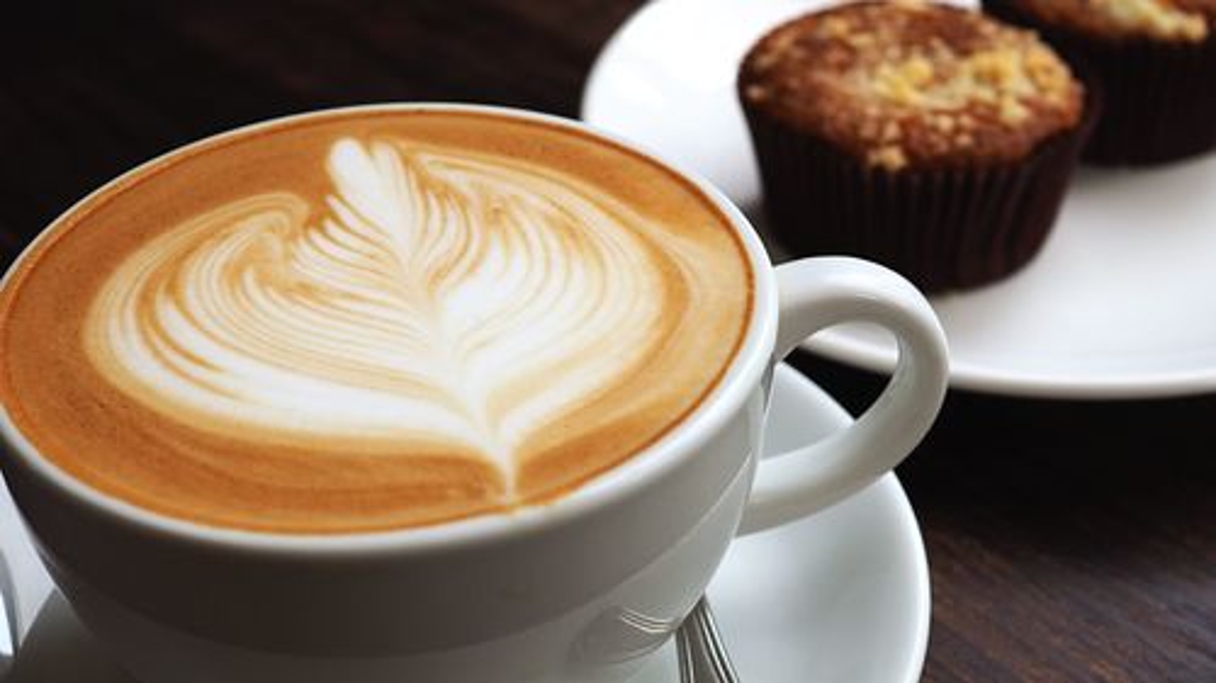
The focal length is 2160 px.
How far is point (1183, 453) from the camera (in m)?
0.354
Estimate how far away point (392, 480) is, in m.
0.255
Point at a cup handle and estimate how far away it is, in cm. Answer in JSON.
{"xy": [886, 414], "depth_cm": 29.7}
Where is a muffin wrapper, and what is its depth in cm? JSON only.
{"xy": [913, 205], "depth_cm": 41.9}
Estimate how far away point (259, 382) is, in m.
0.269
